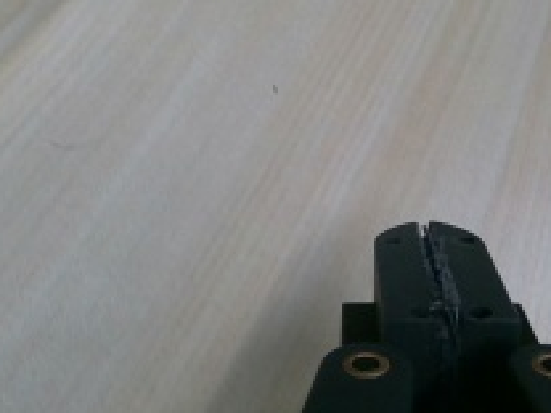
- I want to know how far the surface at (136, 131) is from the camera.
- 14.1 cm
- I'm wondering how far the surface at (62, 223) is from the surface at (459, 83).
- 10.6 cm
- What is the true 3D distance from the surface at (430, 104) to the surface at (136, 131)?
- 7.4 cm
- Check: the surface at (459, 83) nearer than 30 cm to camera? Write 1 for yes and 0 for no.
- 1
